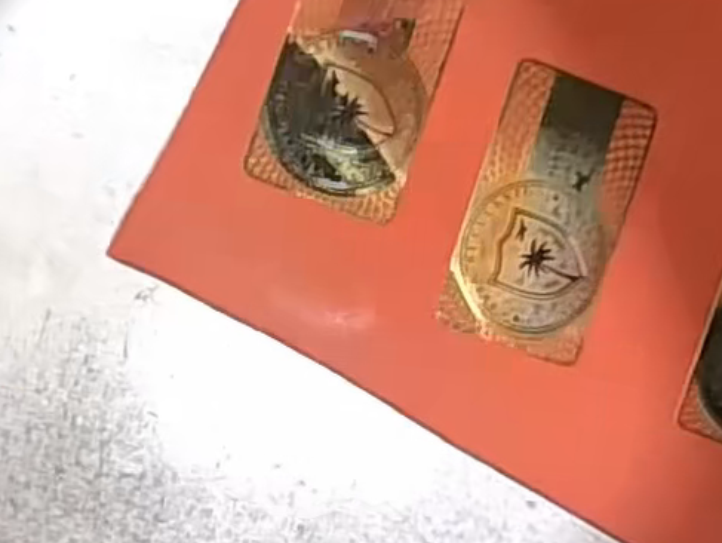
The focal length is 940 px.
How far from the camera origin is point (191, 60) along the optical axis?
11.38 inches

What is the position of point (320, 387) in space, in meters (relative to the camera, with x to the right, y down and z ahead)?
(-0.013, 0.036, 0.292)

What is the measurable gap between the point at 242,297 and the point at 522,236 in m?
0.090

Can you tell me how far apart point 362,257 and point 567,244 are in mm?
65

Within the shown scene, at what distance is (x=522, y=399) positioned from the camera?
306 millimetres

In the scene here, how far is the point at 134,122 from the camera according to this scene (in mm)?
283

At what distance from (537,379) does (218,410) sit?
10.2 centimetres

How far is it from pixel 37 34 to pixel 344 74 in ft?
0.303

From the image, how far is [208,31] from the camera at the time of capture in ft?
0.956

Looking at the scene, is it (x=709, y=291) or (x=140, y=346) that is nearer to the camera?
(x=140, y=346)

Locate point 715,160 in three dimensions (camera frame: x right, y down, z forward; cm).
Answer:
(11.1, -3.4, 32.4)

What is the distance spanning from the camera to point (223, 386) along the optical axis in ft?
0.934

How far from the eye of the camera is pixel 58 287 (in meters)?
0.272

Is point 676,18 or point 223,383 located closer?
point 223,383

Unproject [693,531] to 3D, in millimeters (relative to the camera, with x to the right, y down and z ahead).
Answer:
(108, 86, 320)

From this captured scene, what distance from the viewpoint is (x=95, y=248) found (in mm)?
275

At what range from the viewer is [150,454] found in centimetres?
27.7

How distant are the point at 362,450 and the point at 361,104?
106mm

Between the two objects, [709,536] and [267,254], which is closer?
[267,254]

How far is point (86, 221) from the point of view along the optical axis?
0.275 m

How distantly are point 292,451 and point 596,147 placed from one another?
0.135 meters
